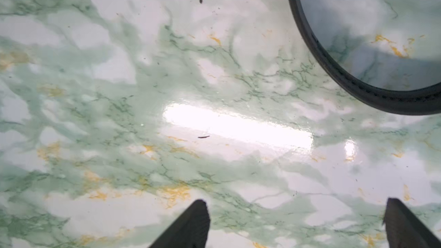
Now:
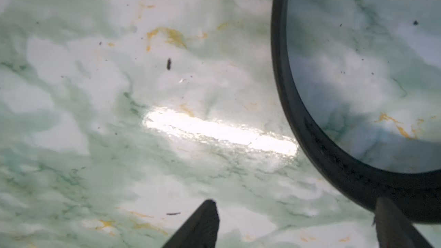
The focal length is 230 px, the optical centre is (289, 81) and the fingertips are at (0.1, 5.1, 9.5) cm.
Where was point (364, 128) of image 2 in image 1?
[363, 49]
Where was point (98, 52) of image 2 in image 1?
out of view
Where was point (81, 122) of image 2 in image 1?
[131, 54]
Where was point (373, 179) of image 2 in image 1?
[372, 91]
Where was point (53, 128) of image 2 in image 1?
[109, 61]
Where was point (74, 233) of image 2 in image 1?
[122, 158]
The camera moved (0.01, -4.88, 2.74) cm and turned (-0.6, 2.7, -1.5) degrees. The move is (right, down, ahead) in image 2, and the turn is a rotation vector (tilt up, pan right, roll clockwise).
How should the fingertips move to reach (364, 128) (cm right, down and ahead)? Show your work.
In image 1: (363, 49)
Lens distortion: small
With the camera's turn undone = (363, 49) rotated by (0.6, -2.7, 1.5) degrees = (352, 49)
Shift in y = 49 - 128 = -79 px
Pixels from centre = 49 - 81 = -32 px
Depth = (focal length · move down - pixels from centre · move ahead) / shift = (230 · (-4.88) - (-32) · 2.74) / (-79) = (-1122.4 - (-87.68)) / (-79) = -1034.72 / (-79) = 13.1 cm
Right of the camera ≈ 4.2 cm
Down from the camera ≈ 2.5 cm
From the fingertips = (right, down, depth) - fingertips = (4.2, 2.5, 13.1) - (0.1, 5.1, 9.5) = (4.1, -2.6, 3.6) cm
Is that point where the fingertips would close? no
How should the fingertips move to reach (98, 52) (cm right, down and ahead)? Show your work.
In image 1: out of view, so can't triangulate
Depth ≈ 13.0 cm
Right of the camera = (x - centre x) · depth / focal length = (98 - 289) · 13.0 / 230 = -10.8 cm
Down from the camera = (y - centre y) · depth / focal length = (52 - 81) · 13.0 / 230 = -1.6 cm
From the fingertips = (right, down, depth) - fingertips = (-10.8, -1.6, 13.0) - (0.1, 5.1, 9.5) = (-10.9, -6.7, 3.5) cm
Is that point where the fingertips would close? no
